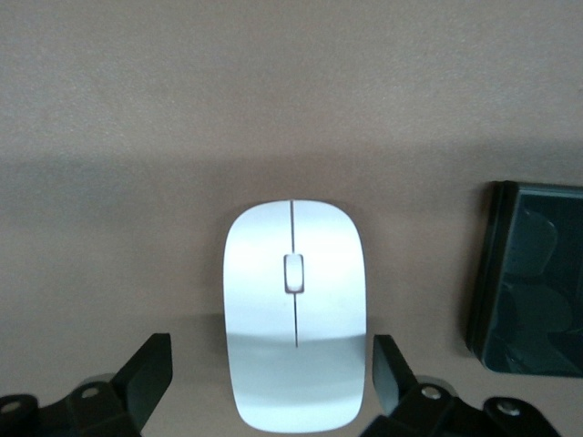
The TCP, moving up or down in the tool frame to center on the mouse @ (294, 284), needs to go 4.1cm up.
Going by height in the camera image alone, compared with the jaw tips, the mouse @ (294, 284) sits higher.
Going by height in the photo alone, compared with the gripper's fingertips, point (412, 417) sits lower.
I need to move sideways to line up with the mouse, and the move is 1.0cm right.
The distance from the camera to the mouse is 13.4cm.
